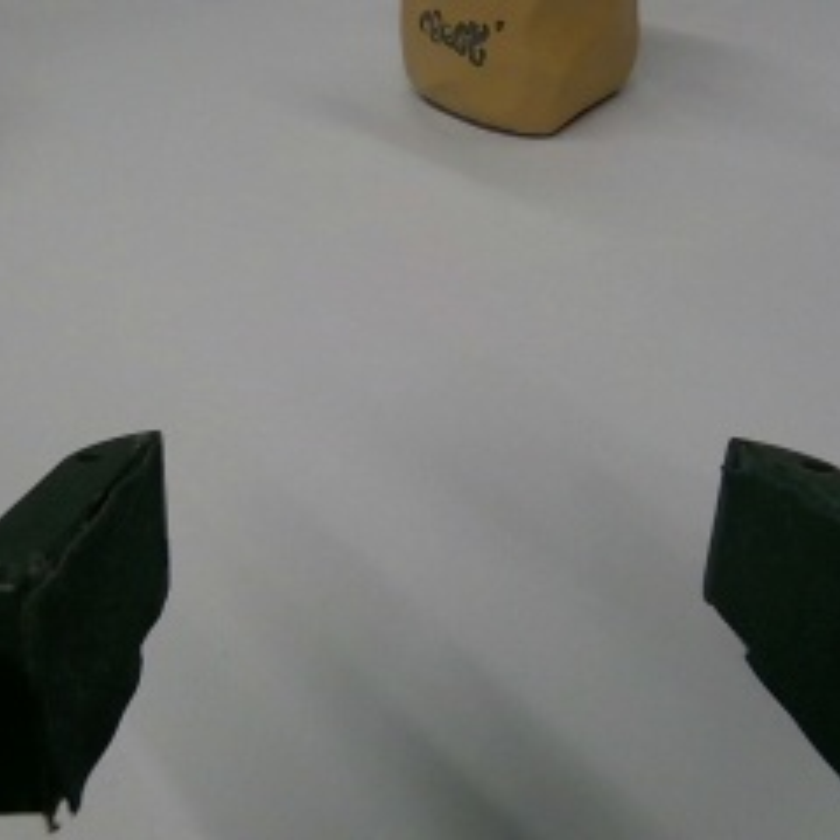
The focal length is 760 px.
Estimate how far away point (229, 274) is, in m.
0.24
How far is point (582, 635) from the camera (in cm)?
14.7
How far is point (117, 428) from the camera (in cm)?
20.3
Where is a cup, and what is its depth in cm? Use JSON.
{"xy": [519, 61], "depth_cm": 24.7}
